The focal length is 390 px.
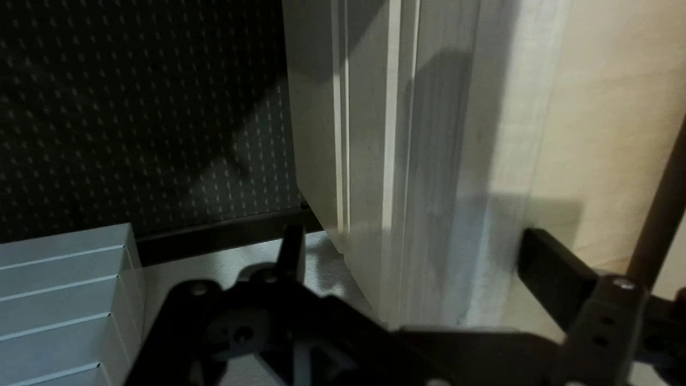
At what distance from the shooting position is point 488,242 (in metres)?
0.16

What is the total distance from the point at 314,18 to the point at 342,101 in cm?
14.0

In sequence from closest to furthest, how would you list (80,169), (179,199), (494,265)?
(494,265)
(80,169)
(179,199)

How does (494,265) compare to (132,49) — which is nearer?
(494,265)

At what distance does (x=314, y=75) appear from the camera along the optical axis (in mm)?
560

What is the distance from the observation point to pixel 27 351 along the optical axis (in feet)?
1.29

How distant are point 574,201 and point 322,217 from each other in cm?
50.4

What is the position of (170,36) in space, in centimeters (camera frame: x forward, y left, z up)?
(66.9, 29.5, 27.1)

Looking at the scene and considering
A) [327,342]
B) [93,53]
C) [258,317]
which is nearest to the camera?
[327,342]

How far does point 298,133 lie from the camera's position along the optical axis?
2.417 feet

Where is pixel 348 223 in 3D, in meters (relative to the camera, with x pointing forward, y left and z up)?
(0.517, -0.006, -0.037)

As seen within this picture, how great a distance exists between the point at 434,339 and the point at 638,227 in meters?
0.14

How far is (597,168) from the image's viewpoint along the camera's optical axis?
0.528 ft

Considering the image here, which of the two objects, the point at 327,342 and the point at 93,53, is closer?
the point at 327,342

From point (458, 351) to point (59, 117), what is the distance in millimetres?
786

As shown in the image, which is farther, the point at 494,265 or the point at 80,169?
the point at 80,169

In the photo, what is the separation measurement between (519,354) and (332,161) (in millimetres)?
453

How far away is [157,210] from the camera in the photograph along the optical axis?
0.79 meters

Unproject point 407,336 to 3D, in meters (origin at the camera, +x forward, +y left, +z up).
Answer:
(0.093, -0.015, -0.034)

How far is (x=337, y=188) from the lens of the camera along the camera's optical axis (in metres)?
0.53

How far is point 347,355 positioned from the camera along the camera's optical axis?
0.08 metres

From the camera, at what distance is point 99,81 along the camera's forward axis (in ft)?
2.18

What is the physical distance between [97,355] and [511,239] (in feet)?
1.36
